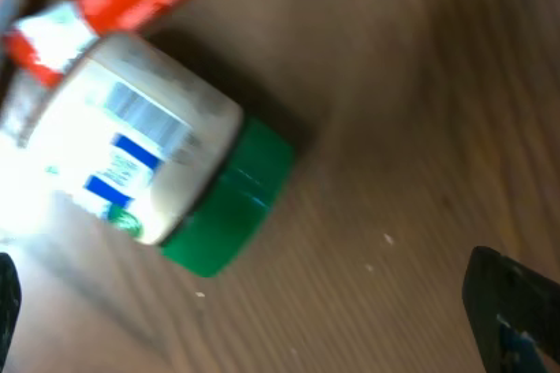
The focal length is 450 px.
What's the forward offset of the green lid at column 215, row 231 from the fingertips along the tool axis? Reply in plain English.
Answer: Projected onto the approach axis, the distance from the fingertips to the green lid comes to 0.056 m.
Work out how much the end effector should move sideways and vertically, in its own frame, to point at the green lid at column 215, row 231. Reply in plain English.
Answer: The alignment correction needed for the green lid at column 215, row 231 in the tool frame is 0.007 m left and 0.027 m down.
